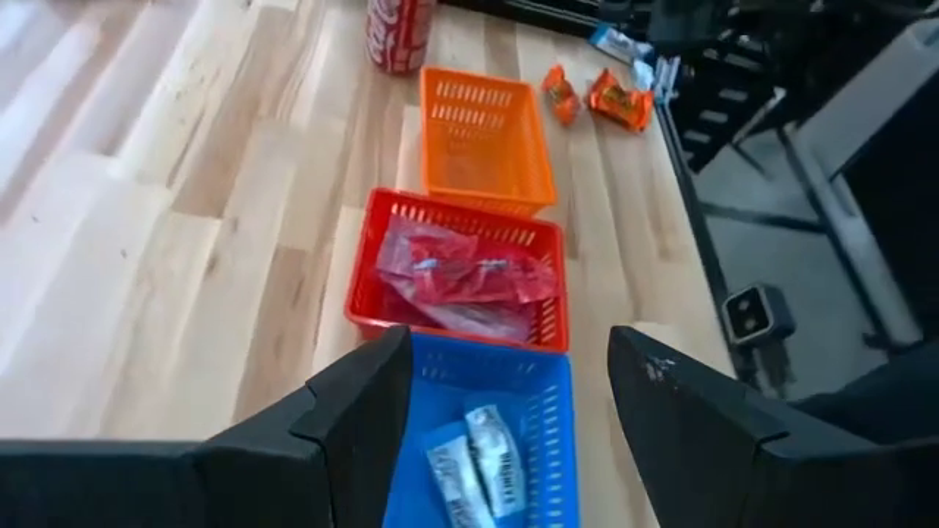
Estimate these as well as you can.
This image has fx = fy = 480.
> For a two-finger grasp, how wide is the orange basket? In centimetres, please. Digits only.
12.3
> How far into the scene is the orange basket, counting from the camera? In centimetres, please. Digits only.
49.6
